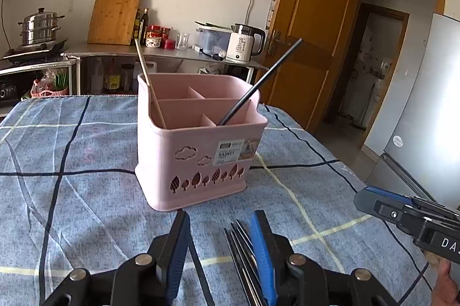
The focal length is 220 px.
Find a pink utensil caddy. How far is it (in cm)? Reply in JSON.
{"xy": [195, 161], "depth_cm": 24.6}
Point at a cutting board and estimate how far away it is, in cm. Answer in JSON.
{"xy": [116, 6], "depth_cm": 108.3}
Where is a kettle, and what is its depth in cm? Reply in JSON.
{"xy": [239, 51], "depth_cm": 119.2}
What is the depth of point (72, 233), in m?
0.192
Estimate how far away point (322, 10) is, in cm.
124.2
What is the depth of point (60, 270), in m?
0.155
